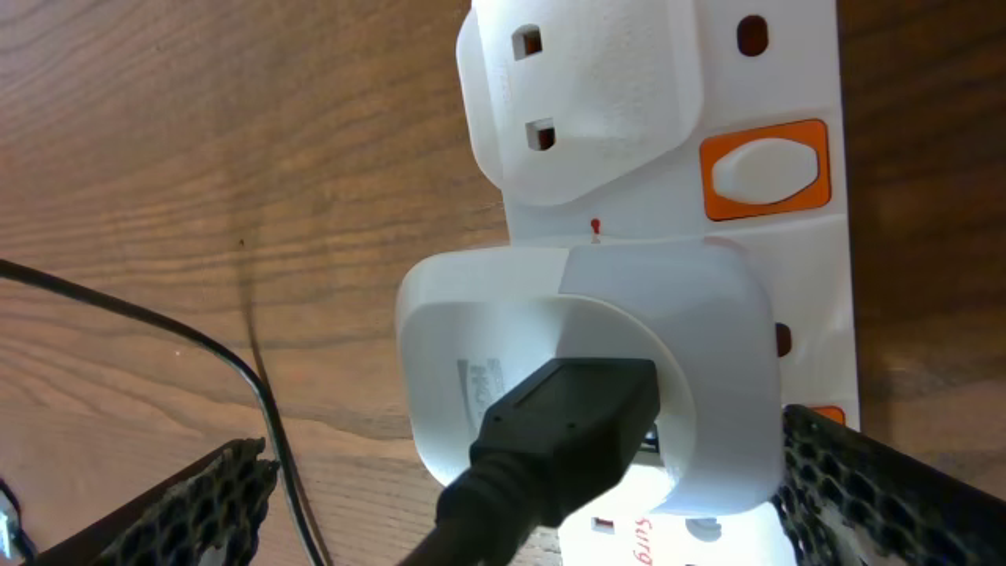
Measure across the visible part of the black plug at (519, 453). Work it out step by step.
True size ≈ 1.4 cm
Edge pixels: (488, 412), (566, 514)
Size in pixels = √((566 − 488)² + (514 − 412)²) = 128 px
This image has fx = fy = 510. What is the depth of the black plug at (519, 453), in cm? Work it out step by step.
Distance = focal length × true size / size in pixels = 510 × 1.4 / 128 = 5.6 cm
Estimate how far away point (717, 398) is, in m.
0.07
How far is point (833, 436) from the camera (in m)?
0.08
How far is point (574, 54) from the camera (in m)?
0.10
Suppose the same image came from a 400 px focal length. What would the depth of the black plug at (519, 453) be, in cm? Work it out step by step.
Distance = focal length × true size / size in pixels = 400 × 1.4 / 128 = 4.4 cm
